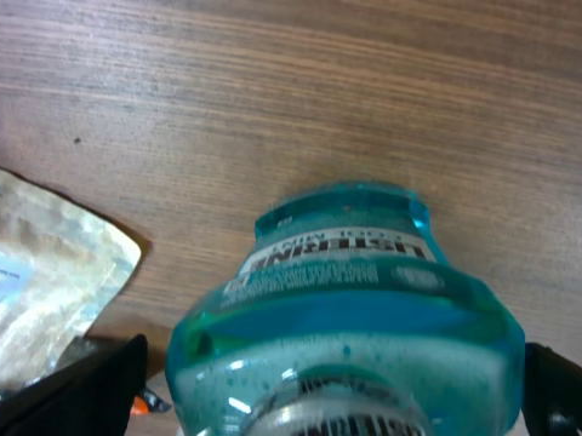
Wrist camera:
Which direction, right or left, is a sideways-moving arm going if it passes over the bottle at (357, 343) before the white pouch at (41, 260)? left
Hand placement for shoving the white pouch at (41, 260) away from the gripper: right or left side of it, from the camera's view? right
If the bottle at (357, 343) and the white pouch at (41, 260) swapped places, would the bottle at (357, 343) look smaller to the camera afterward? yes
